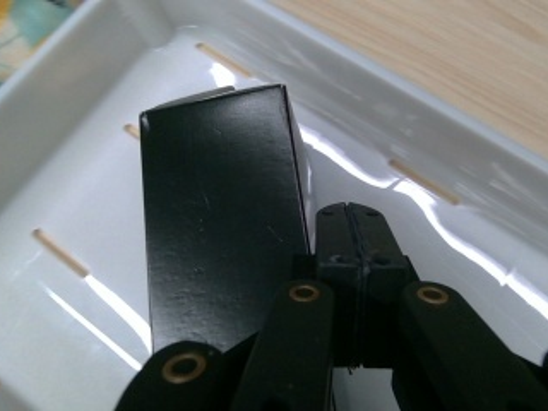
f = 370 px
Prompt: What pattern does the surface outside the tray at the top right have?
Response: It has a light wood-grain pattern.

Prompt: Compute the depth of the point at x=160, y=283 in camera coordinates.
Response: 4.6 inches

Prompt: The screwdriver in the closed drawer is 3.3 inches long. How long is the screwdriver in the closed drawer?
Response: 3.3 inches

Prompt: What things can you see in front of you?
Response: A black box, a white tray, a wooden surface, and your gripper

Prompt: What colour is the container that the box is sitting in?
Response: White

